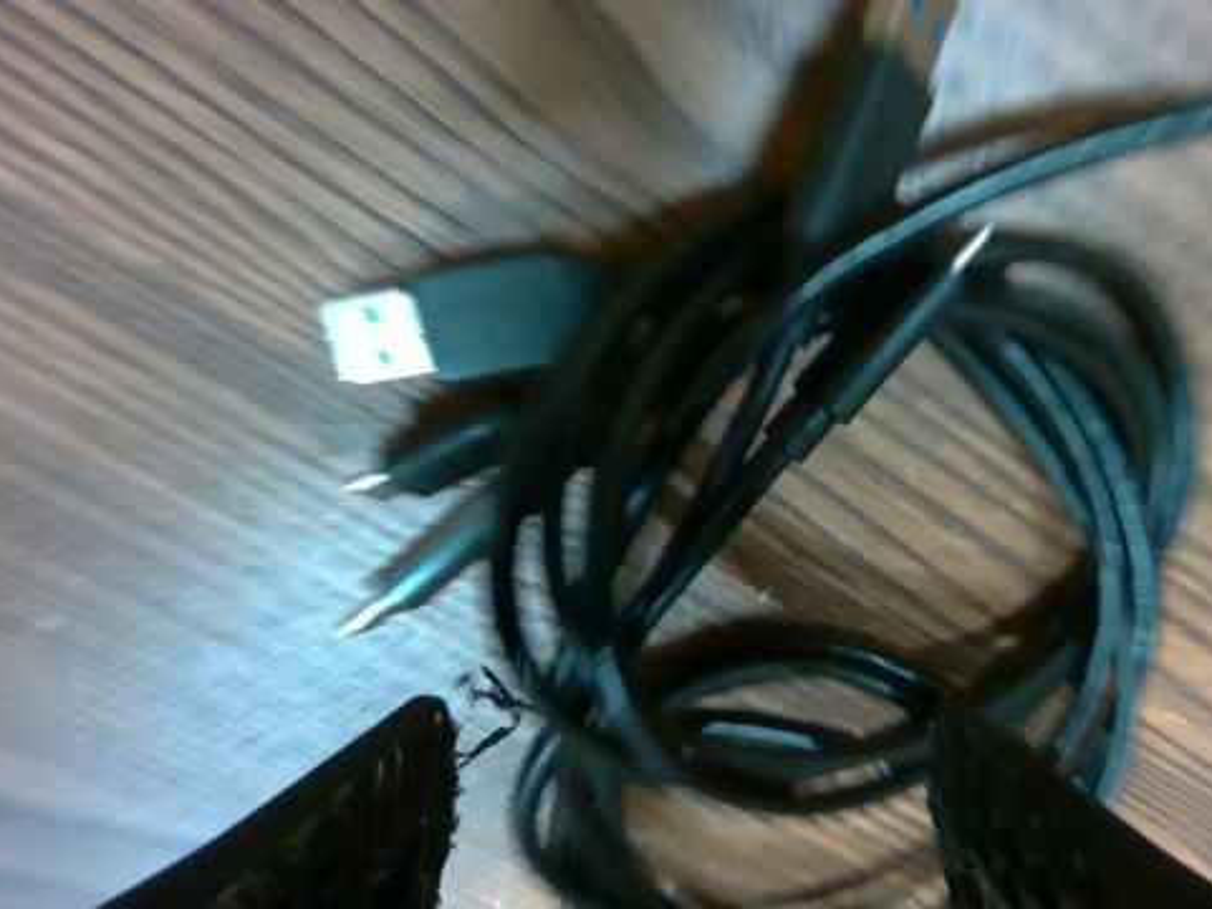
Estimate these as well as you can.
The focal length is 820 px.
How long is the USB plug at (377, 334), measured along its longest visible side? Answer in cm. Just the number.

4.3

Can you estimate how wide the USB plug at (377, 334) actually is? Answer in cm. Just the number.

1.7

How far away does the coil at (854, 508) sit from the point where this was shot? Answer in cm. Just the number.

13.7

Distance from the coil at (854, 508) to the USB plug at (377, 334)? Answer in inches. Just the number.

3.1

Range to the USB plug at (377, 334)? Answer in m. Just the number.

0.119

